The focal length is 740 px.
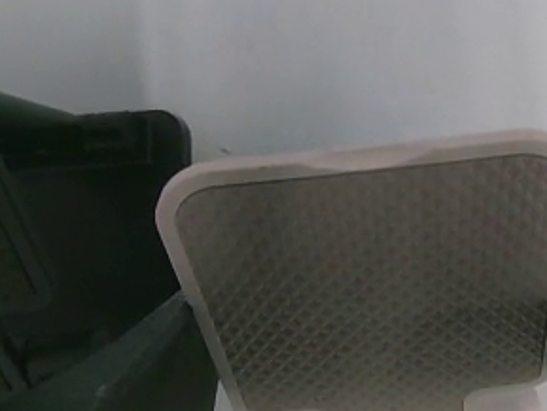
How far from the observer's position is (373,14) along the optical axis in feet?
0.78

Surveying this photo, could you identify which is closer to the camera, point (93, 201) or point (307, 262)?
point (307, 262)

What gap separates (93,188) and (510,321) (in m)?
0.15

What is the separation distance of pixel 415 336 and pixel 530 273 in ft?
0.08

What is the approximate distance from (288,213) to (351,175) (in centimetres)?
1.2

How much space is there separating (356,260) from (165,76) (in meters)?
0.15

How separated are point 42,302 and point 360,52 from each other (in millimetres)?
126

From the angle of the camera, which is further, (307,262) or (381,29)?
(381,29)

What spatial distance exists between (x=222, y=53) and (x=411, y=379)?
5.57 inches

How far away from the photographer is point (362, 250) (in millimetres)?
121

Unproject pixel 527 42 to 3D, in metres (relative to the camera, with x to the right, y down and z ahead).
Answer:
(0.080, -0.052, 0.224)

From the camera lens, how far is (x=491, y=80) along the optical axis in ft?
0.74

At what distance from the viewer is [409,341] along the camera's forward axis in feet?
0.44

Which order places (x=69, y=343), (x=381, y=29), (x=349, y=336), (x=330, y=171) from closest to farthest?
(x=330, y=171) → (x=349, y=336) → (x=69, y=343) → (x=381, y=29)

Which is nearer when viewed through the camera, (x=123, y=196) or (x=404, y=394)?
(x=404, y=394)

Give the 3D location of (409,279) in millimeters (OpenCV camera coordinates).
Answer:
(23, 13, 124)

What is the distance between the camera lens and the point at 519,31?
0.23m

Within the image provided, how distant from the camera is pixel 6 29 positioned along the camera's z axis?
0.27 metres

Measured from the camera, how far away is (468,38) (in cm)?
22.8

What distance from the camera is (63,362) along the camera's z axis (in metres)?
0.18

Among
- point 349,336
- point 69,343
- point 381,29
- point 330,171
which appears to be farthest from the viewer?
point 381,29

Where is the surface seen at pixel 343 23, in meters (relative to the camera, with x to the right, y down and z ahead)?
(0.023, -0.059, 0.238)

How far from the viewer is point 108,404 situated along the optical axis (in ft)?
0.30
